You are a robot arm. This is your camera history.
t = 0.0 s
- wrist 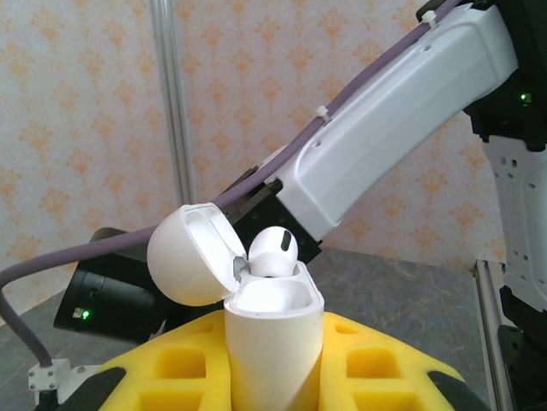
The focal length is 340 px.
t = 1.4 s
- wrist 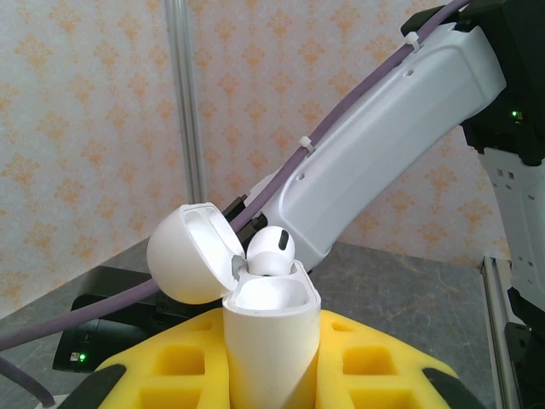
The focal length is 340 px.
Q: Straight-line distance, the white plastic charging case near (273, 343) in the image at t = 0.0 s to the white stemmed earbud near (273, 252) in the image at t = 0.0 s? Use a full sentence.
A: The vector from the white plastic charging case near (273, 343) in the image at t = 0.0 s to the white stemmed earbud near (273, 252) in the image at t = 0.0 s has a length of 2.6cm.
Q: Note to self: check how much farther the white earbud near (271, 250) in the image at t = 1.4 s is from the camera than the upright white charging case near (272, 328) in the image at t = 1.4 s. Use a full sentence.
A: Seen from the camera, the white earbud near (271, 250) in the image at t = 1.4 s lies further off than the upright white charging case near (272, 328) in the image at t = 1.4 s by about 2.1cm.
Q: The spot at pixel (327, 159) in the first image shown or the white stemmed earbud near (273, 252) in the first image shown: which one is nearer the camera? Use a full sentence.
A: Comparing the spot at pixel (327, 159) in the first image shown with the white stemmed earbud near (273, 252) in the first image shown, the nearer to the camera is the white stemmed earbud near (273, 252) in the first image shown.
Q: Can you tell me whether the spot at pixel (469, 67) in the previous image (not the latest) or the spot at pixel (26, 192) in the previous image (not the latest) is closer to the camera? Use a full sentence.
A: Looking at the spot at pixel (469, 67) in the previous image (not the latest) and the spot at pixel (26, 192) in the previous image (not the latest), the camera sits closer to the spot at pixel (469, 67) in the previous image (not the latest).
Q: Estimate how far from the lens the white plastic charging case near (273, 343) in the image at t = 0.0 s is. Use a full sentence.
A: The white plastic charging case near (273, 343) in the image at t = 0.0 s appears at a camera distance of 6.3cm.
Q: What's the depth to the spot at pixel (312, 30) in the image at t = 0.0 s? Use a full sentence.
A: Judging by eye, the spot at pixel (312, 30) in the image at t = 0.0 s is 68.6cm from the camera.
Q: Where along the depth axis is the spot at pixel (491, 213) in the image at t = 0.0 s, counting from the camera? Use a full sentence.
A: The camera is separated from the spot at pixel (491, 213) in the image at t = 0.0 s by 65.8cm.
